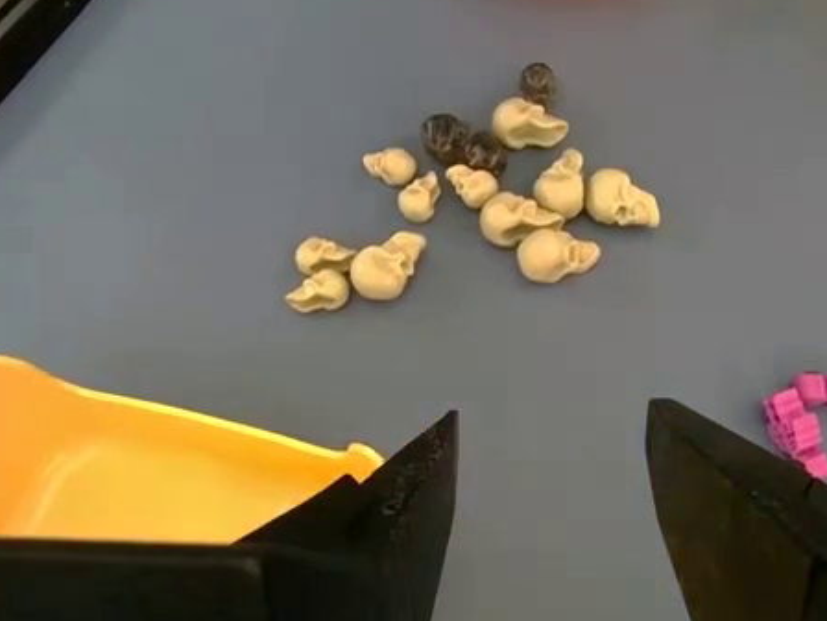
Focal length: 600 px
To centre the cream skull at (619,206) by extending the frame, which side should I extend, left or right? right
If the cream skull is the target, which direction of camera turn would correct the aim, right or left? right
